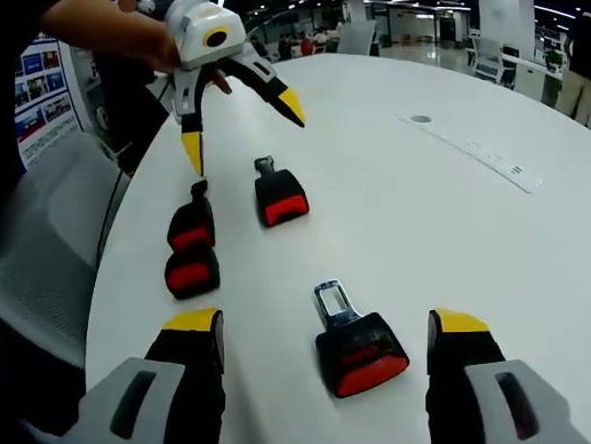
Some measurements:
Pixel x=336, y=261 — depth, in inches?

8.1 in

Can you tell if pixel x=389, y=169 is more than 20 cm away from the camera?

yes

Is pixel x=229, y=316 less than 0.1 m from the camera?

no

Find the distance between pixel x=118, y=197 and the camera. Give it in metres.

0.421 m

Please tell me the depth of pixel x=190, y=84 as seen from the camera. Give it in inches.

8.8 in

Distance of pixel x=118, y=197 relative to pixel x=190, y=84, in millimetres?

348 mm

